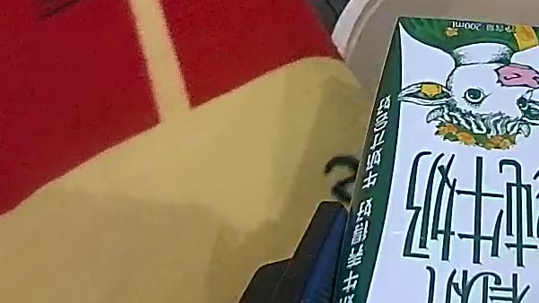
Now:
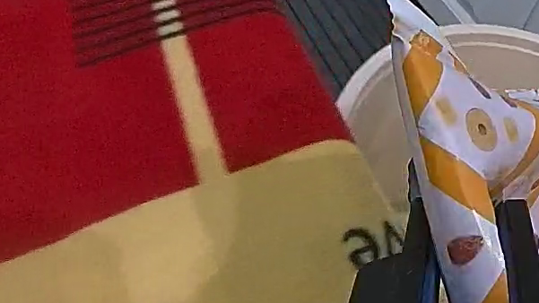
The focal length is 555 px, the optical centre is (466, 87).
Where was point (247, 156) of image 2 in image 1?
[213, 86]
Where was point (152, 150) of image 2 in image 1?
[113, 94]
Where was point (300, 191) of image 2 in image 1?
[274, 119]
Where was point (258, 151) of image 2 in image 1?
[226, 79]
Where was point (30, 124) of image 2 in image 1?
out of view
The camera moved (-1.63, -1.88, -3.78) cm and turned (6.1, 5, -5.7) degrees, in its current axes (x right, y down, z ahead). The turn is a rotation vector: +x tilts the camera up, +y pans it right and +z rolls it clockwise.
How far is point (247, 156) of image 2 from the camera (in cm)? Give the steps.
Same point in image 1: (213, 86)
Lens distortion: too large to triangulate
Depth by eye ≈ 20.9 cm
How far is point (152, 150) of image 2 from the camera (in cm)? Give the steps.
Same point in image 1: (113, 94)
Lens distortion: too large to triangulate
Depth by eye ≈ 19.4 cm
